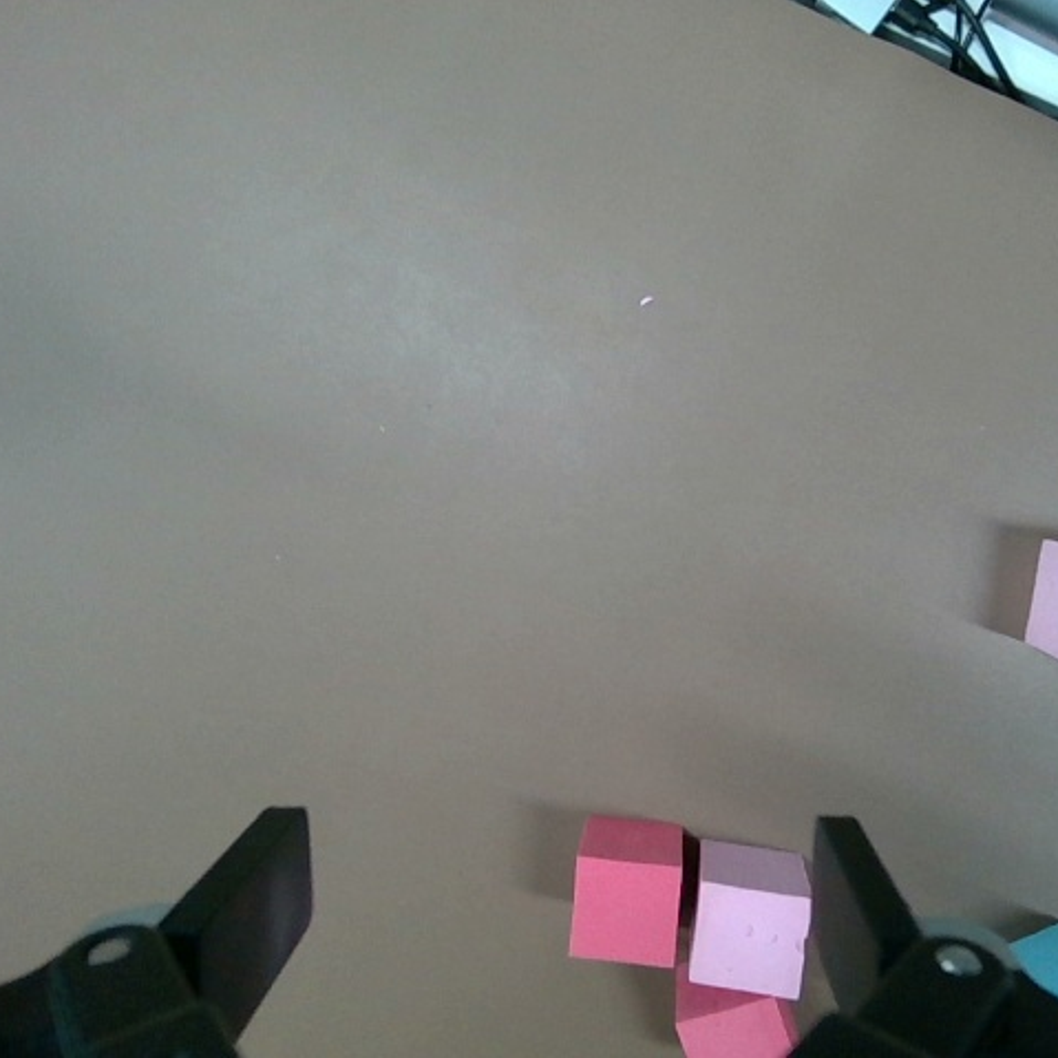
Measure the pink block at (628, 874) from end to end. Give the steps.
True span ≈ 7.9 cm
Endpoints: (621, 961), (634, 820)
Span in the image = √((634 - 621)² + (961 - 820)²) = 142 px
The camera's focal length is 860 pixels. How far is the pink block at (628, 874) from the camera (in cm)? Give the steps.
Distance from the camera = focal length × true span / span in the image = 860 × 7.9 / 142 = 47.8 cm
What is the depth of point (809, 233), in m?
0.507
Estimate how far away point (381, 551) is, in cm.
54.0
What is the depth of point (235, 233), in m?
0.535
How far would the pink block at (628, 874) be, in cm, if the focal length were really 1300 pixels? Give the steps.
Distance from the camera = focal length × true span / span in the image = 1300 × 7.9 / 142 = 72.3 cm
